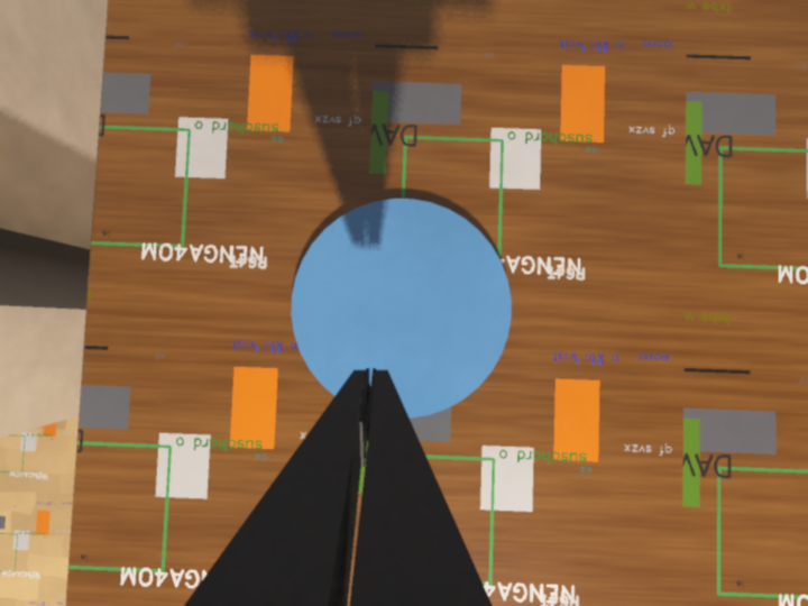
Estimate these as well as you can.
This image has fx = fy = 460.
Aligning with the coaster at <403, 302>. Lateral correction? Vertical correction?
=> right: 1.2 cm, then up: 1.1 cm
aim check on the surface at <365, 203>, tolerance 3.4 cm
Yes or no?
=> no
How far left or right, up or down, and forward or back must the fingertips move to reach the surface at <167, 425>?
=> left: 9.9 cm, then down: 4.3 cm, then forward: 3.7 cm
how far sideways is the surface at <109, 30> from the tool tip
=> left: 13.2 cm
